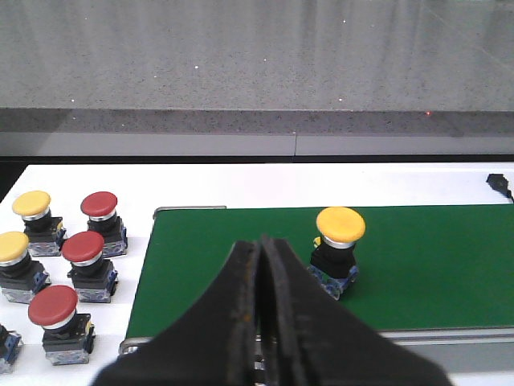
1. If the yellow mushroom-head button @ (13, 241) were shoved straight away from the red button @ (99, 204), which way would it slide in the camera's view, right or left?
left
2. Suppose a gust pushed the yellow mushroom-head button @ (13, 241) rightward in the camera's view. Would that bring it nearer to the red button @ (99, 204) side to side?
yes
